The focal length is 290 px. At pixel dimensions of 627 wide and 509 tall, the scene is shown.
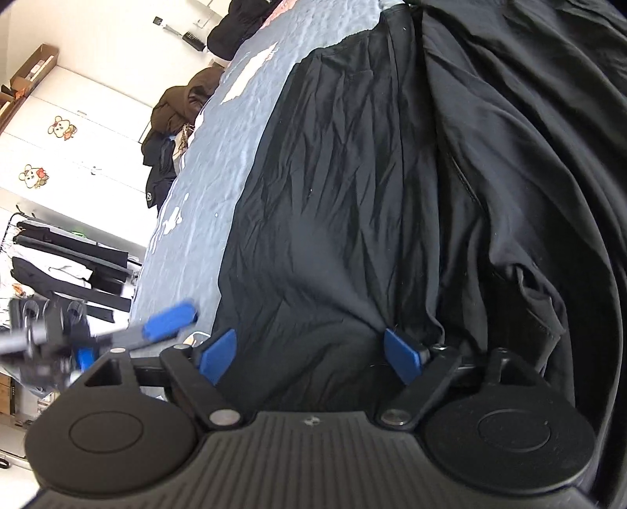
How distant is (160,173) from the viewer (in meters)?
1.13

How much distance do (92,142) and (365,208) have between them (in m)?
2.35

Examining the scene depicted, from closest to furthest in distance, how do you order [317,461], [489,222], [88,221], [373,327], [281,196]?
[317,461], [489,222], [373,327], [281,196], [88,221]

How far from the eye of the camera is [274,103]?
367 mm

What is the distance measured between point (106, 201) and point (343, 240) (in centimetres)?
212.1

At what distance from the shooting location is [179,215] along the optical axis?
1.756 feet

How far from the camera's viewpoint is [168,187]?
3.732 ft

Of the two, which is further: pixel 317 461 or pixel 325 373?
pixel 325 373

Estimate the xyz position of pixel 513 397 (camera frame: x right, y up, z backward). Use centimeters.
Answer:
(4.9, -3.2, -5.2)

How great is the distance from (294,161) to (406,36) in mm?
154

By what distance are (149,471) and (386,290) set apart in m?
0.13

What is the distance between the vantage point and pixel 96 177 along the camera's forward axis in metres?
1.62

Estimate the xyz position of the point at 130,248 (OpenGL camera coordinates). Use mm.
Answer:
(-1285, 105, -1810)

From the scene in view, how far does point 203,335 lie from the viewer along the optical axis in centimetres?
28.7

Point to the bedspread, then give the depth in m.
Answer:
(219, 164), 0.443 m

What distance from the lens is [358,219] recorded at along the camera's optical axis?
6.84 inches

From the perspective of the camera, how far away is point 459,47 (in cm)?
13.7

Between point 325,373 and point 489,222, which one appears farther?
point 325,373
